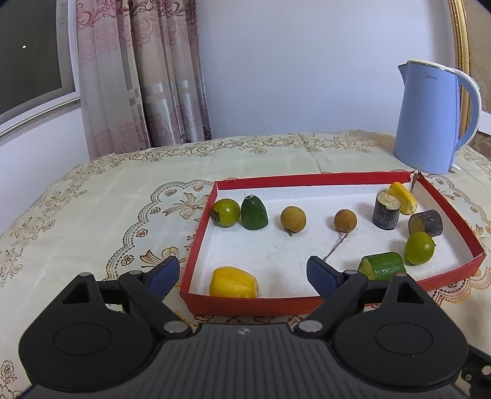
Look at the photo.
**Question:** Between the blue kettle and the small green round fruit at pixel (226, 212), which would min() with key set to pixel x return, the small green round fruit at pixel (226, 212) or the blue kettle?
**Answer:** The small green round fruit.

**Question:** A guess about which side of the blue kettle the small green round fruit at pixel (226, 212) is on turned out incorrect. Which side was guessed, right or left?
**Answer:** Right.

